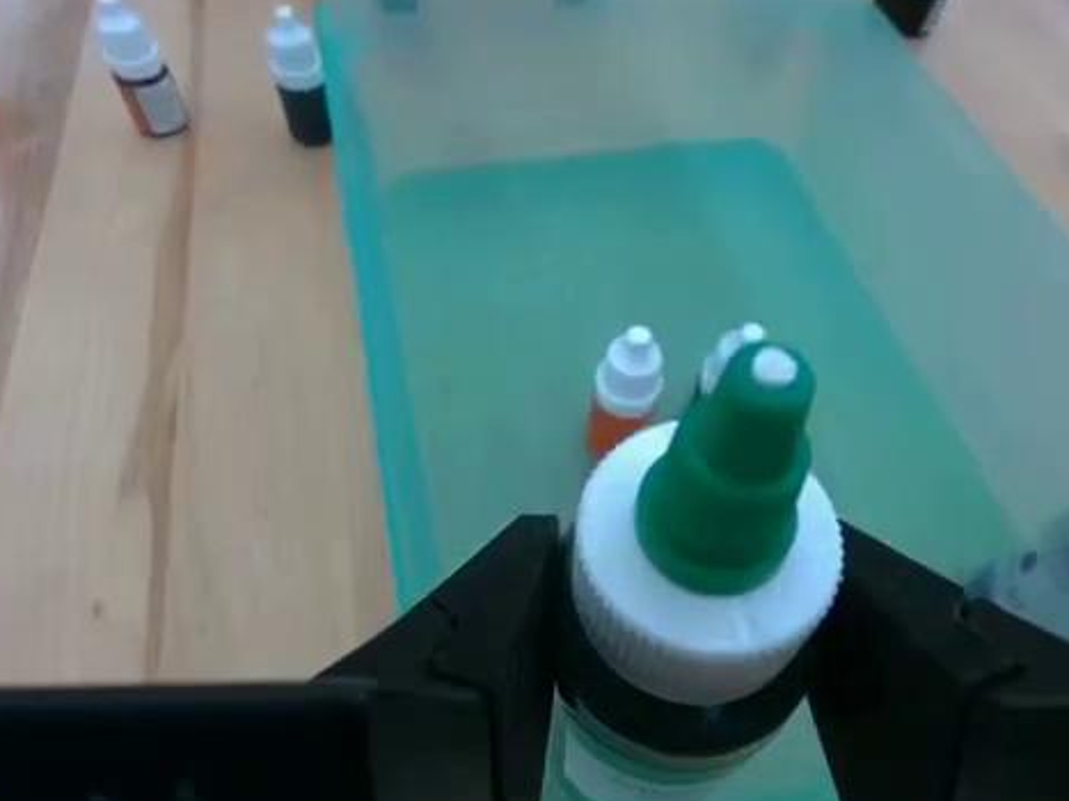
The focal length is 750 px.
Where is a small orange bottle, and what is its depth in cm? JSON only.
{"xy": [630, 369], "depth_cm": 18.9}
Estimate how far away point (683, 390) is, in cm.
23.4
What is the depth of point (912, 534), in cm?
21.3
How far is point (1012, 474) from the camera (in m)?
0.228
